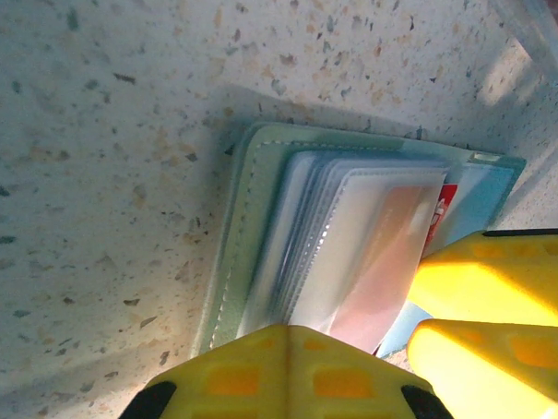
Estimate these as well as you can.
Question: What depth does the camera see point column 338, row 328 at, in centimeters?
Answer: Approx. 11.2 cm.

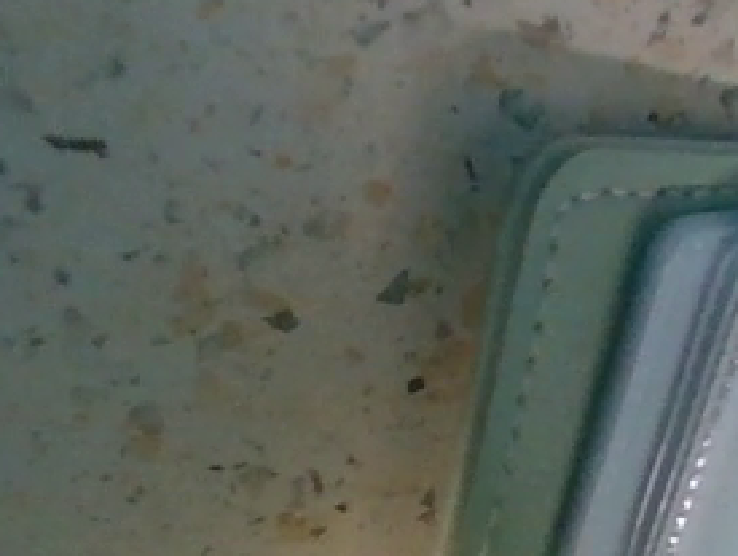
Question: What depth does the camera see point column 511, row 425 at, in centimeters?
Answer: Approx. 7.6 cm.

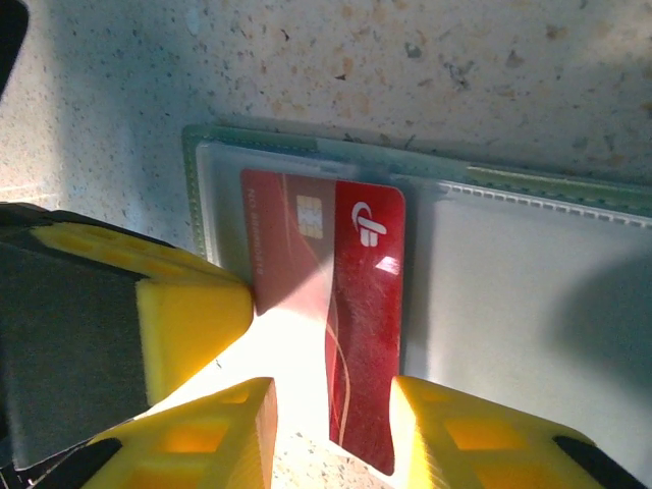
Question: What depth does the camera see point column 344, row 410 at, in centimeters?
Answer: Approx. 12.3 cm.

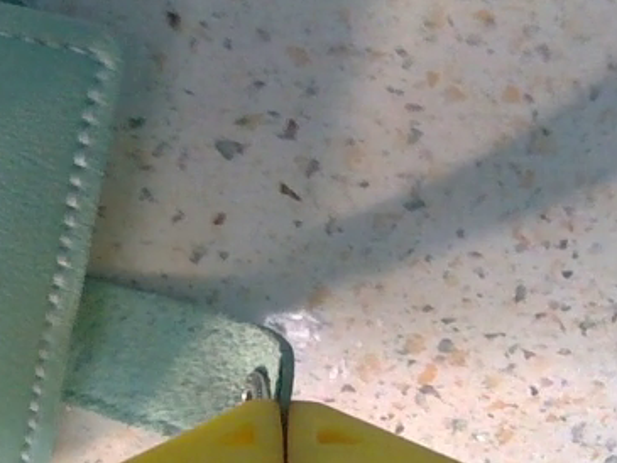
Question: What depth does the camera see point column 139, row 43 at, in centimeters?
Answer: Approx. 9.5 cm.

